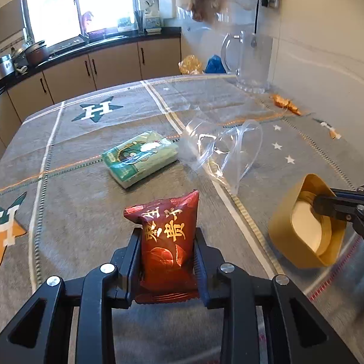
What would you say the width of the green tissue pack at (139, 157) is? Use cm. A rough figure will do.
I'd put it at 8 cm.
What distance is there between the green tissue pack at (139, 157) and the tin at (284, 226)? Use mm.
Close to 154 mm.
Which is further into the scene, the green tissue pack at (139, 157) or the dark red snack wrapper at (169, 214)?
My answer is the green tissue pack.
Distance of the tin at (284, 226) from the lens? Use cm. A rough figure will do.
It's roughly 11 cm from the lens.
